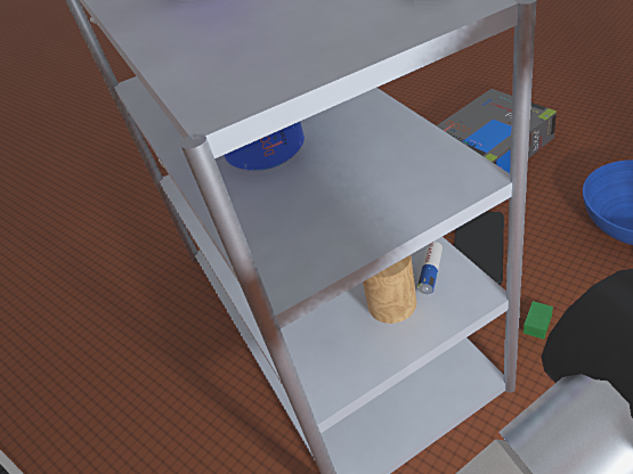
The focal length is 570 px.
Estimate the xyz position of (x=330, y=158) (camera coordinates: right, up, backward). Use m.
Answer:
(0.014, 0.078, -0.567)

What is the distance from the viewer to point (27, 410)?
2.803 ft

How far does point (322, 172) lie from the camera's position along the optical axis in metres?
0.55

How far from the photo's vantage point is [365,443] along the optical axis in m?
0.69

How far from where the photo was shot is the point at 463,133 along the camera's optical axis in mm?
1025

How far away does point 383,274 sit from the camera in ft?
1.84

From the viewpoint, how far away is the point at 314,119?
0.63m

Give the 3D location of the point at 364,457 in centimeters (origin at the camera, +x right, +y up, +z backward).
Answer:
(5.7, -25.7, -67.9)

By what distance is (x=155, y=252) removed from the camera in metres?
1.05

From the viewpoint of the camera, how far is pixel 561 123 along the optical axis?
1.09 metres
